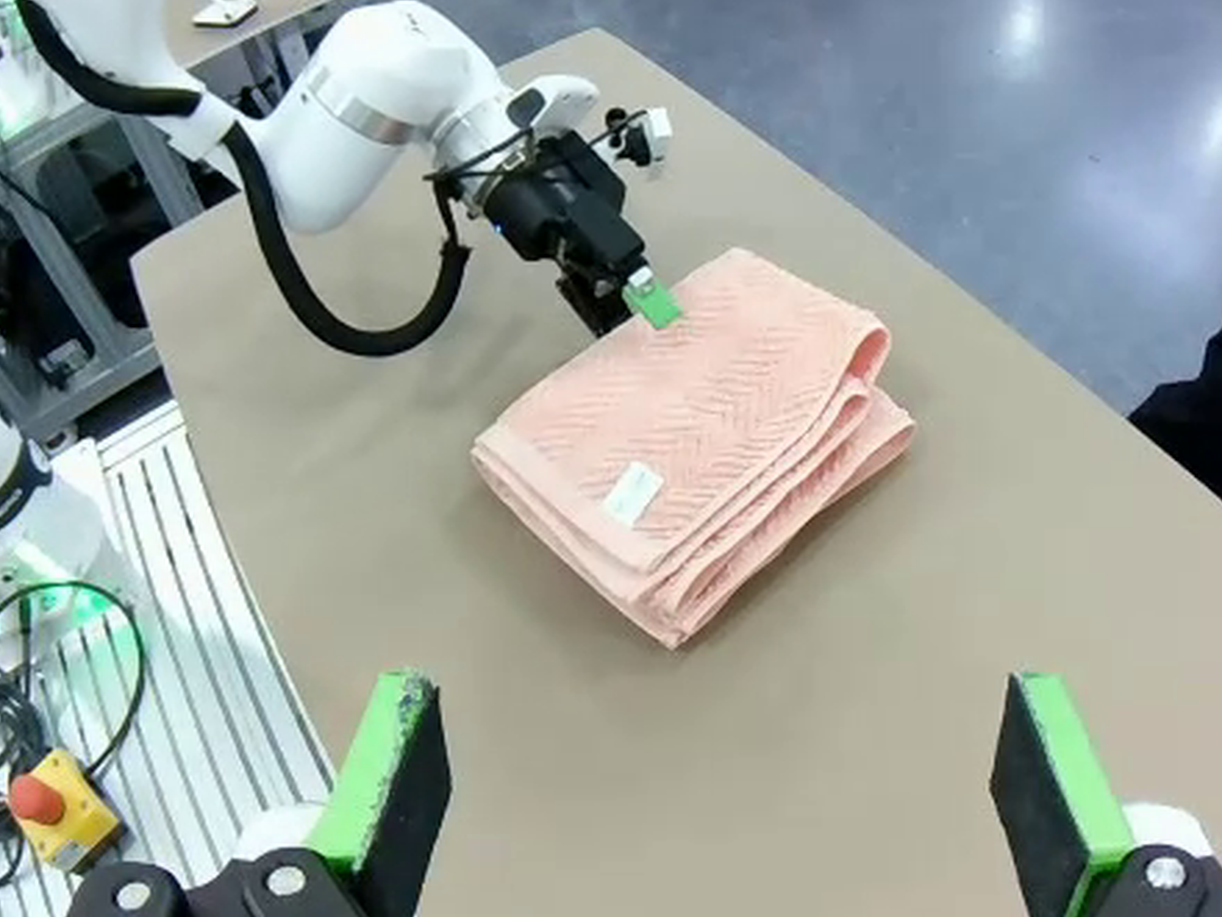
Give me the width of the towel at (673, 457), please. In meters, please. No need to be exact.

0.27 meters

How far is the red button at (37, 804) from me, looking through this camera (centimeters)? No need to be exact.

62 centimeters

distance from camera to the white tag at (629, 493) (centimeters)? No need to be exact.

62 centimeters

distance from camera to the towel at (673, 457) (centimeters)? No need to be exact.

64 centimeters

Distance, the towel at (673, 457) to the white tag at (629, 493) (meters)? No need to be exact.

0.04 meters

